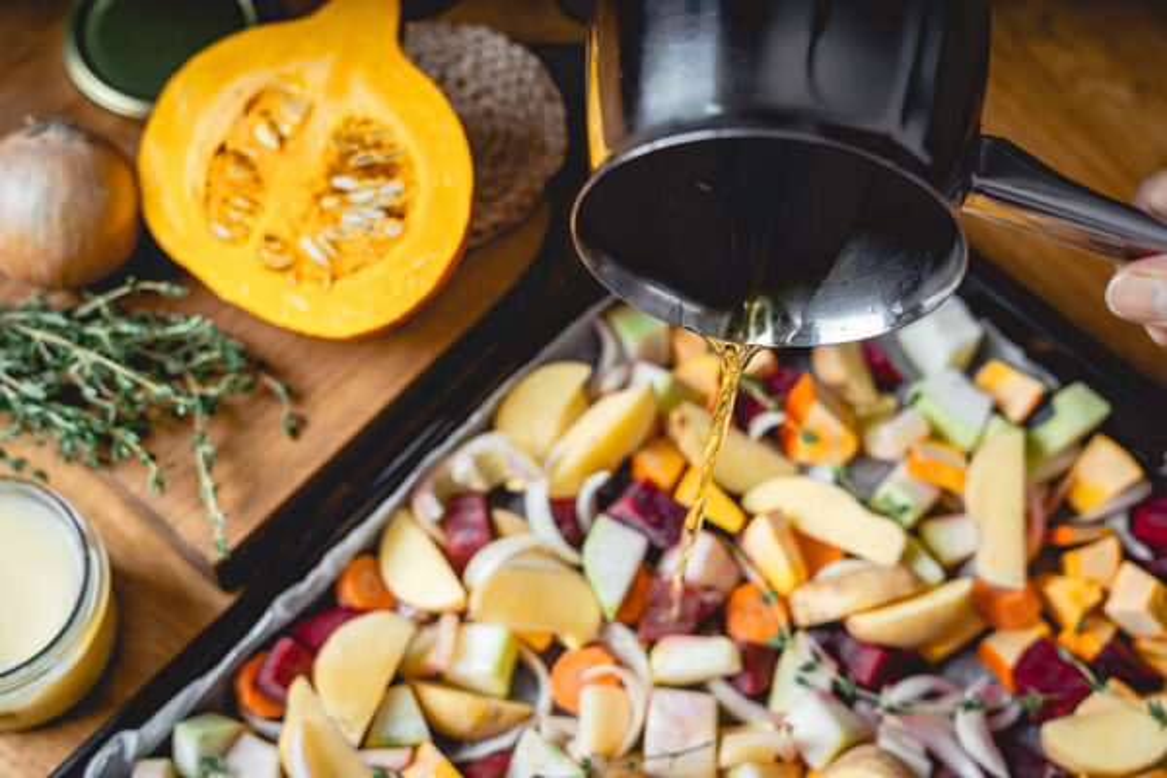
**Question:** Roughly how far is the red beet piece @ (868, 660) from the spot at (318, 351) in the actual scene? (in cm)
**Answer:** 23.7

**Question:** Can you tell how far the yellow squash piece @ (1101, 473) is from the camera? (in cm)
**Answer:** 64.0

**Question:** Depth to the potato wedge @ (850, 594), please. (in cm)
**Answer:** 60.7

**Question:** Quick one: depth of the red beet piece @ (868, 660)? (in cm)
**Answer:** 60.7

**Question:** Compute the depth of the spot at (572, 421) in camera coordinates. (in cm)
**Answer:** 65.0

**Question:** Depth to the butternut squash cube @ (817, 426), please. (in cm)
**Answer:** 65.1

